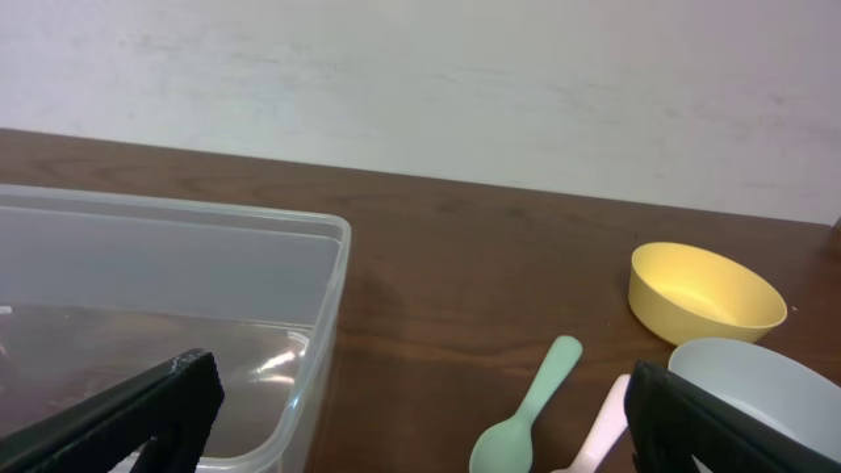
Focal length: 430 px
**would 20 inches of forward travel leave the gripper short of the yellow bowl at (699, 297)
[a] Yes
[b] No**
b

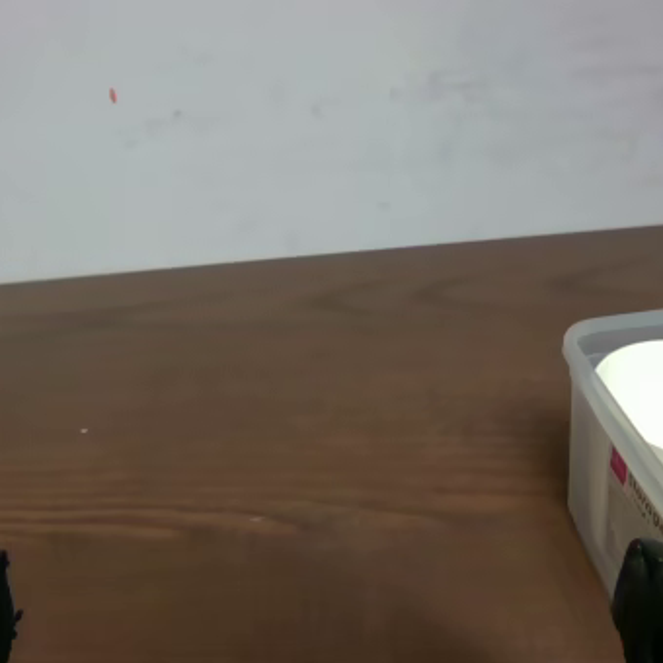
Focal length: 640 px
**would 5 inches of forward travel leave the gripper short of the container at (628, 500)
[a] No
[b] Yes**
a

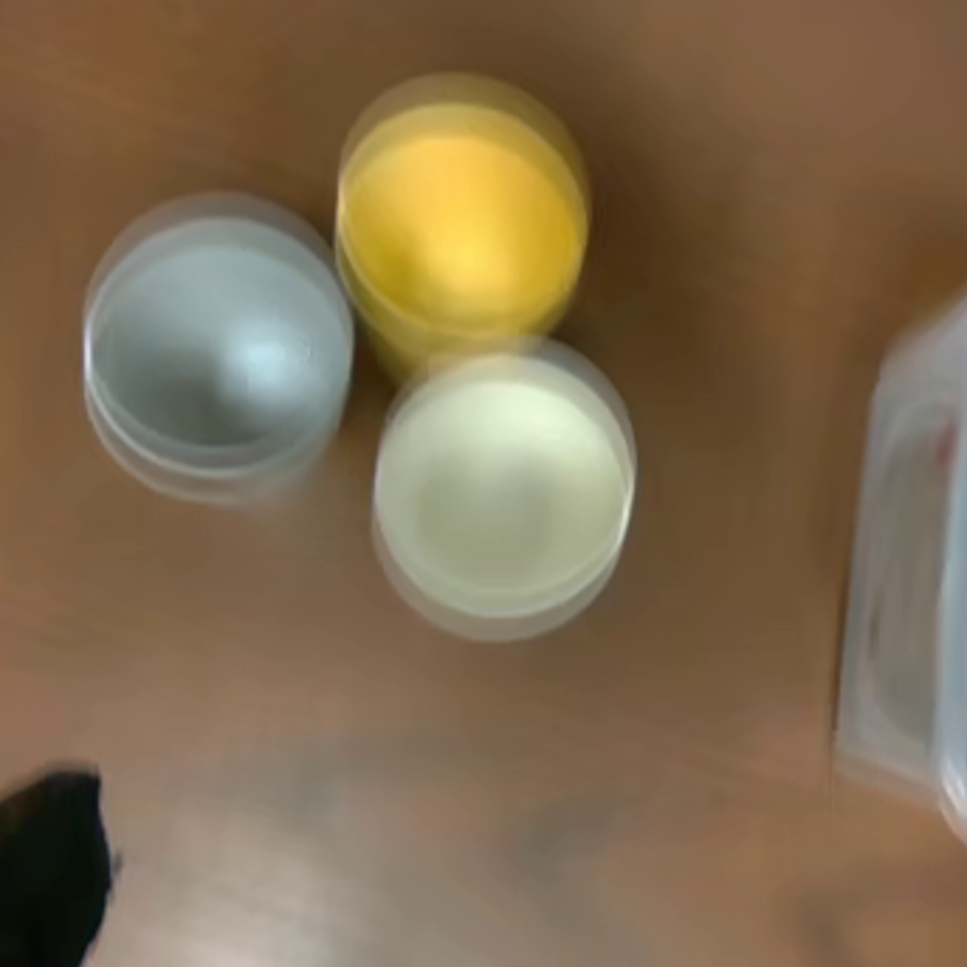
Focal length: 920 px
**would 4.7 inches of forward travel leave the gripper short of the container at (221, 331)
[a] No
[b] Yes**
b

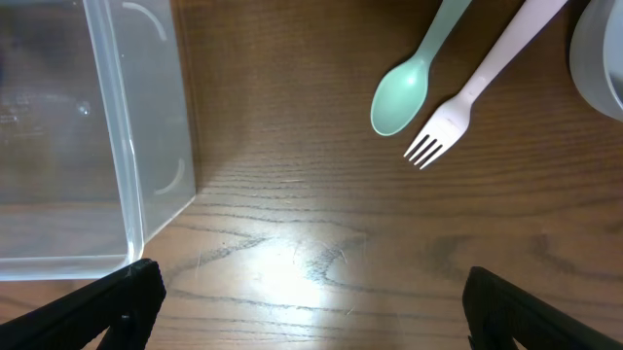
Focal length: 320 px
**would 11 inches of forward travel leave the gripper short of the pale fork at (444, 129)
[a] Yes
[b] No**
b

